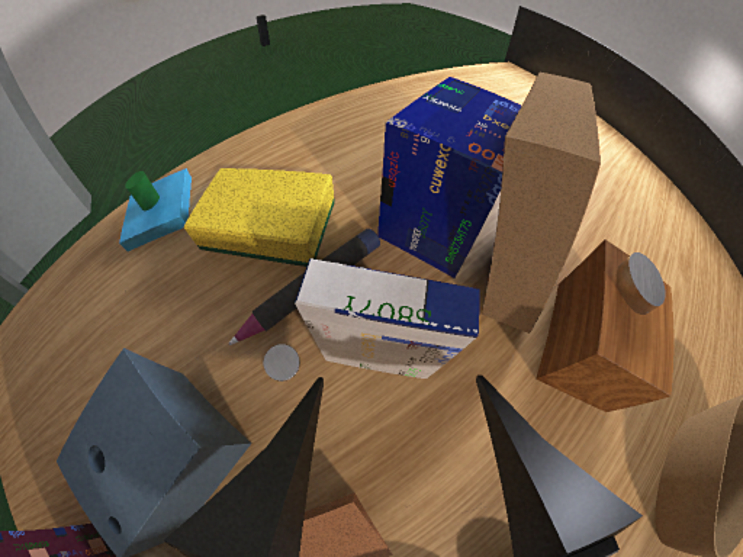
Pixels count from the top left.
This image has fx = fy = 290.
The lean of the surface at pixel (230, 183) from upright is 90 deg.
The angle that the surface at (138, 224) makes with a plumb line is 89 deg.
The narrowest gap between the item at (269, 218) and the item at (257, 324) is 0.5 cm.
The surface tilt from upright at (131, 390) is 90 deg.
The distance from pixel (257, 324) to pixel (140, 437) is 10.1 cm.
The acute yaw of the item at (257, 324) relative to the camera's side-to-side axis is 42 deg.
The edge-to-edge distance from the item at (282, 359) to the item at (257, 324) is 1.1 cm.
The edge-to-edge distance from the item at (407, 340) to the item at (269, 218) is 5.4 cm.
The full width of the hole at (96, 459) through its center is 1.6 cm.
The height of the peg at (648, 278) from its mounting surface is 1.3 cm.
